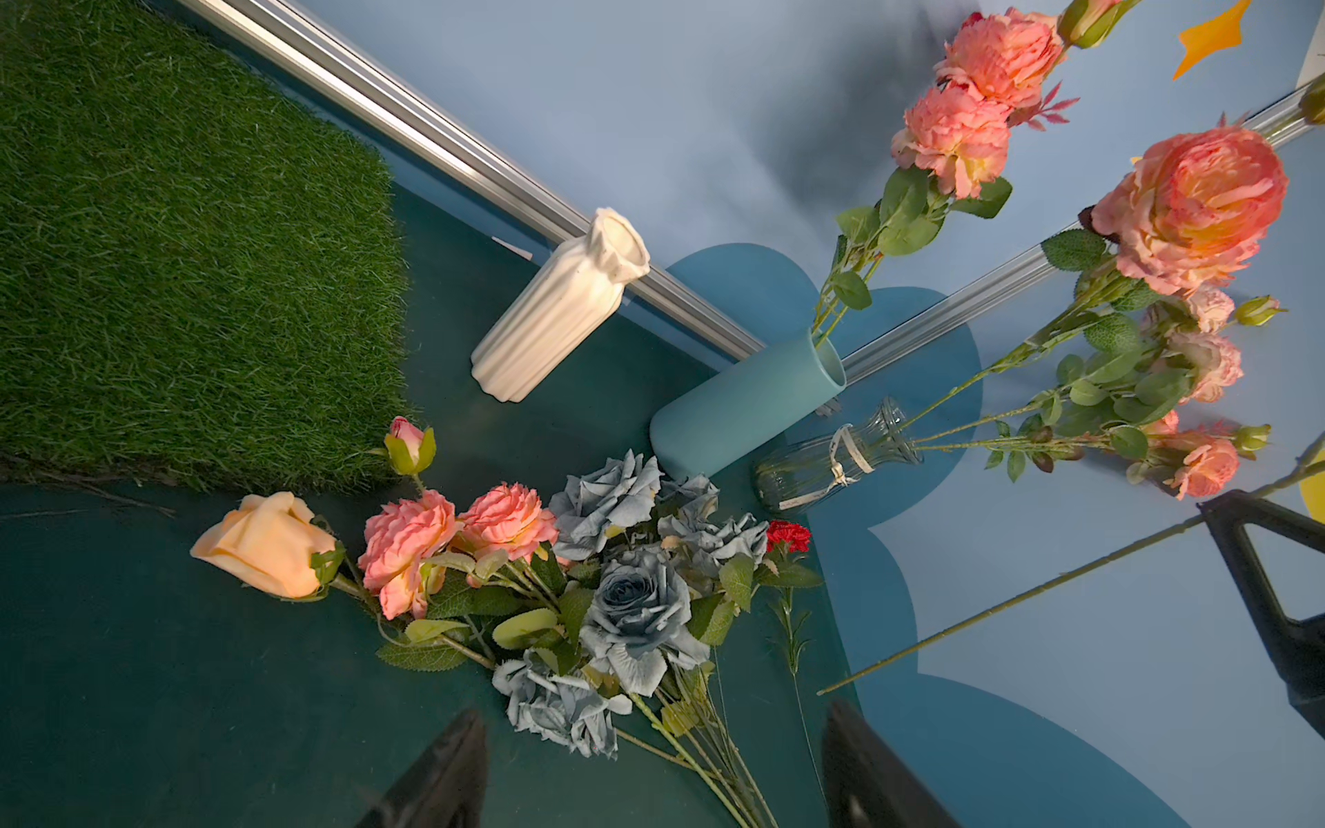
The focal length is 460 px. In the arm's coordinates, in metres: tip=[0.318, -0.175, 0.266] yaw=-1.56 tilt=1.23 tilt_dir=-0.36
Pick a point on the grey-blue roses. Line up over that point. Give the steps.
Grey-blue roses: at (631, 602)
Going straight down, the gripper lands at: (314, 758)
Error right in the picture ≈ 0.131 m
Error up in the picture ≈ 0.083 m
Picture right, in the arm's axes = (cos(yaw), sin(yaw)) = (cos(-1.56), sin(-1.56)) = (0.011, -1.000)
Picture up, in the arm's axes = (-sin(yaw), cos(yaw)) = (1.000, 0.011)
Move = error right × picture right + error up × picture up = 0.131 × (0.011, -1.000) + 0.083 × (1.000, 0.011) = (0.084, -0.130) m
Target = tip + move = (0.318, -0.175) + (0.084, -0.130) = (0.402, -0.305) m
Distance to move = √(0.084² + (-0.130)²) = 0.155 m
Lined up before moving (within 0.02 m)? 0.155 ≥ 0.02, so no
